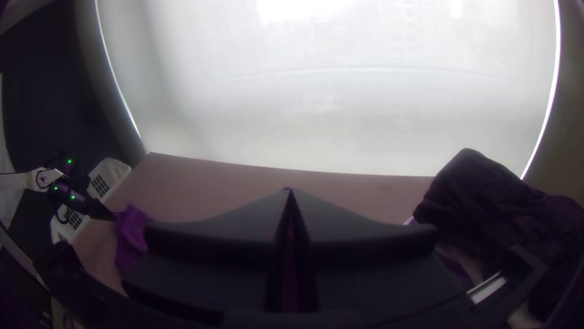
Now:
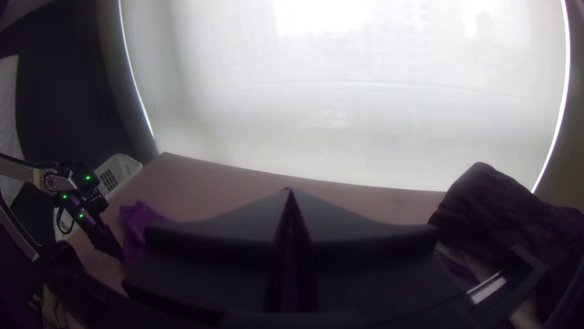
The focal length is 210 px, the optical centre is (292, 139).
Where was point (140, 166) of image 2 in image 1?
[128, 168]
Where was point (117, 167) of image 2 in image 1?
[107, 171]
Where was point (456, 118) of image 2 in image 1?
[445, 102]
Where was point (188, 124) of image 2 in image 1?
[173, 122]
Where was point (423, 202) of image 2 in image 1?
[415, 189]
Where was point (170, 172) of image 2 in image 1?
[158, 173]
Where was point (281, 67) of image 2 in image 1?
[261, 57]
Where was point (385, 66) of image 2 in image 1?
[369, 51]
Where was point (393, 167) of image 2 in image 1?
[382, 153]
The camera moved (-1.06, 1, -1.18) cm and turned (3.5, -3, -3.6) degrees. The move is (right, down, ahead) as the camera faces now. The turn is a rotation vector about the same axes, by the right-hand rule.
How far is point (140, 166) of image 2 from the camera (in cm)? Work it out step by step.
Match in image 1: (128, 168)
Lens distortion: too large to triangulate
Depth by eye ≈ 69.9 cm
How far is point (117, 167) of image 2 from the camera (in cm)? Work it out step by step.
Match in image 1: (107, 171)
Lens distortion: too large to triangulate
Depth by eye ≈ 83.2 cm
